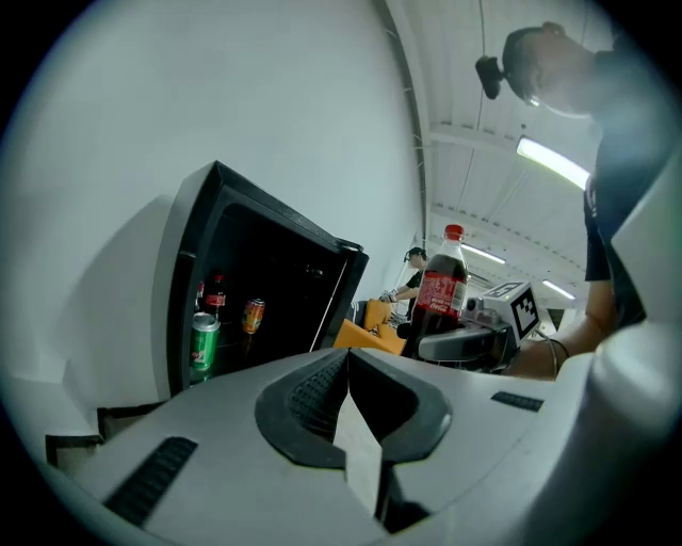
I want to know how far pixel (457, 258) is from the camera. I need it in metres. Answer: 0.190
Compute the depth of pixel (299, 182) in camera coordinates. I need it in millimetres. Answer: 670
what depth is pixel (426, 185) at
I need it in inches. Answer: 85.0
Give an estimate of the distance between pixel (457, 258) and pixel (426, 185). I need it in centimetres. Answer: 263.4
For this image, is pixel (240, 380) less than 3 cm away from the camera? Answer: No
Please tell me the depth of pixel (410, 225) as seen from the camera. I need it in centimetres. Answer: 261.7
